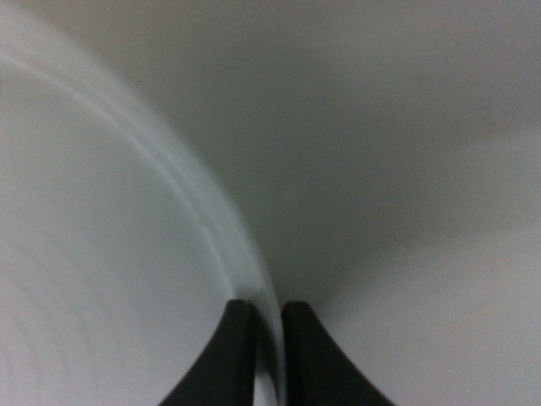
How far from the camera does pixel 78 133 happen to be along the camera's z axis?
0.121 meters

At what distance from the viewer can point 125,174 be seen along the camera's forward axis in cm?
12.2

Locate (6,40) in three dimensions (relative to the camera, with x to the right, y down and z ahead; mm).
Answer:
(-62, -39, 117)

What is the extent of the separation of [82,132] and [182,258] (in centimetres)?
3.9

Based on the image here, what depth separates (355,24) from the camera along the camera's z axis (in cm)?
11.2

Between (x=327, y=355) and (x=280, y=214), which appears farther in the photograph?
(x=280, y=214)

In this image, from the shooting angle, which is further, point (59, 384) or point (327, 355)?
point (59, 384)

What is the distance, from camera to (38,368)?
13.0cm

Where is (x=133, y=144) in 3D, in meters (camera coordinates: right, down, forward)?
(-0.033, -0.014, 0.120)

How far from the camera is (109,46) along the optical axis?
11.4 cm

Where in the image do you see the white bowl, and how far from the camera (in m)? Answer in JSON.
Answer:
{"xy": [27, 236], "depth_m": 0.124}

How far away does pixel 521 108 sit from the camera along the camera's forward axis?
11.5 centimetres

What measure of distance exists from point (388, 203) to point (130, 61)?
0.067 meters

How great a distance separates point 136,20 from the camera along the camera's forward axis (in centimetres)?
11.3

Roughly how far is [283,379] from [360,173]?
48 mm

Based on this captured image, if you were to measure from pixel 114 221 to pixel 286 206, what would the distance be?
0.043m

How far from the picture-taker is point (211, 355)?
0.293ft
